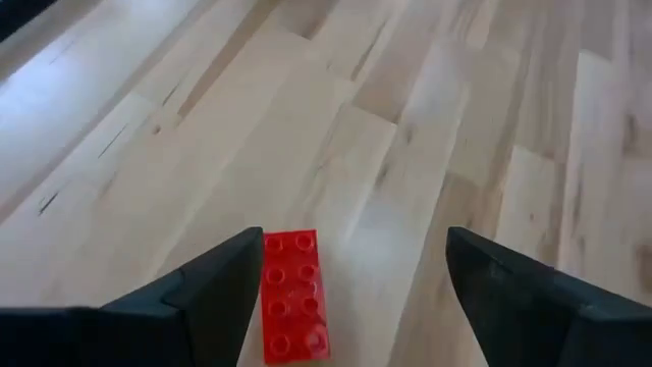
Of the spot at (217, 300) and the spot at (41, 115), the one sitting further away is the spot at (41, 115).
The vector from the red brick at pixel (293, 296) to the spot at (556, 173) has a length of two hundred sixteen millimetres.
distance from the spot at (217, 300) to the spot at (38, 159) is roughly one hundred ninety-nine millimetres
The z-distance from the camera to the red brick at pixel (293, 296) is one hundred sixty-six millimetres.
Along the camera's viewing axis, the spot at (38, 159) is one hundred ninety-five millimetres out.
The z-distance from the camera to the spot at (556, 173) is two hundred forty-six millimetres.
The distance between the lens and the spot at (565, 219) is two hundred thirty-one millimetres.
